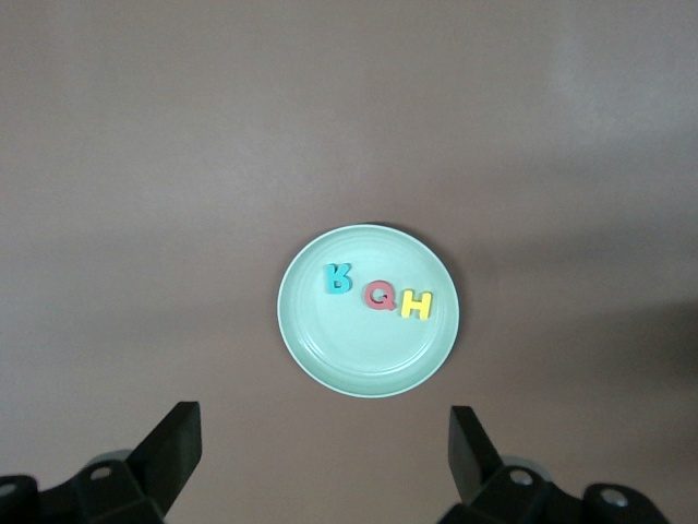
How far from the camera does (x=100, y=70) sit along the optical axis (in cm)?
46.9

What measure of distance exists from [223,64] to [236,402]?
1.314 feet

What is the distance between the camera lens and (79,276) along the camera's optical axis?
0.53 metres

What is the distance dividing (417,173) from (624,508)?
392mm

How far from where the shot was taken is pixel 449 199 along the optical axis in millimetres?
454

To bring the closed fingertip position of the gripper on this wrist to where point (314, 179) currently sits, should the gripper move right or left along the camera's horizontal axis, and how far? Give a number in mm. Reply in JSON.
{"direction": "left", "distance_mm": 31}

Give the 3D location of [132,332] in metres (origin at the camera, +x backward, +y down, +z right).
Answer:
(-0.536, 0.084, -0.281)

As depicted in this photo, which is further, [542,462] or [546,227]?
[542,462]

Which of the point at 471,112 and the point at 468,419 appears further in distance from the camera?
the point at 471,112

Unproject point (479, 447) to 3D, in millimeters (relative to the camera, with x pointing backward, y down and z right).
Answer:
(-121, 52, 36)

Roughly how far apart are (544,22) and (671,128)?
163mm

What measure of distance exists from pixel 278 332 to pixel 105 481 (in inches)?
16.26

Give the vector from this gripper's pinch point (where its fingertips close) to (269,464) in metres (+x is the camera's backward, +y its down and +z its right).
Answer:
(-0.390, 0.198, -0.098)

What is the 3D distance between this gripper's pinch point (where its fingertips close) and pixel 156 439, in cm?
6.4

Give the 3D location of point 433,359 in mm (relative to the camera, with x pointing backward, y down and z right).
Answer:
(-472, 104, 91)

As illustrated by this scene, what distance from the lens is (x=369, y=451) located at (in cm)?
53.2

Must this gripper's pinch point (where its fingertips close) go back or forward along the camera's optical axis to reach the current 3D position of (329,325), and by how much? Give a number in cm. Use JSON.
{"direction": "forward", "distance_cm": 33.1}

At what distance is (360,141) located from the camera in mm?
452

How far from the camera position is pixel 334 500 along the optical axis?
554 millimetres

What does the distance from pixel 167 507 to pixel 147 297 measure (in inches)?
17.69

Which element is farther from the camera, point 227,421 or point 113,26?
point 227,421

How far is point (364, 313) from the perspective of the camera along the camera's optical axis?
0.49 m

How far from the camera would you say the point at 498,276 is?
0.47 meters

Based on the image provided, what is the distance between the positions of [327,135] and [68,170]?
0.32m

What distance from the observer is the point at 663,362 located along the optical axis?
1.522 feet

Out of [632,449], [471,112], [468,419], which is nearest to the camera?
[468,419]

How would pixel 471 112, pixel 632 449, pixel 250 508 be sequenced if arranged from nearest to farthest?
pixel 471 112
pixel 632 449
pixel 250 508
